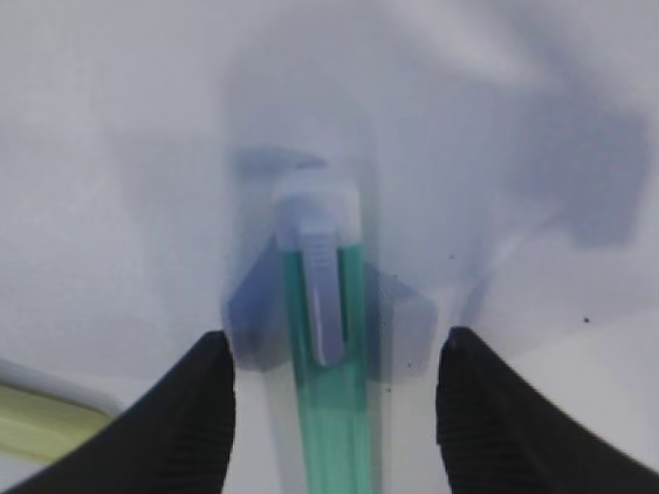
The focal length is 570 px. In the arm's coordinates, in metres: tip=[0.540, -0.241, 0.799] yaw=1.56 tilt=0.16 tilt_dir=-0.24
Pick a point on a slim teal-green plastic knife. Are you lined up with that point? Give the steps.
Slim teal-green plastic knife: at (333, 377)
Where the gripper would land: (331, 346)
Offset right in the image ≈ 0.000 m
Offset up in the image ≈ -0.002 m
Image right, in the arm's axes = (cos(yaw), sin(yaw)) = (cos(1.56), sin(1.56)) = (0.011, 1.000)
Image up, in the arm's axes = (-sin(yaw), cos(yaw)) = (-1.000, 0.011)
Move = offset right * image right + offset up * image up = 0.000 * (0.011, 1.000) + (-0.002) * (-1.000, 0.011) = (0.002, 0.000) m
Target = tip + move = (0.540, -0.241) + (0.002, 0.000) = (0.542, -0.241) m
Distance to move = sqrt(0.002^2 + 0.000^2) = 0.002 m
Lined up (within 0.02 m)? 0.002 < 0.02, so yes
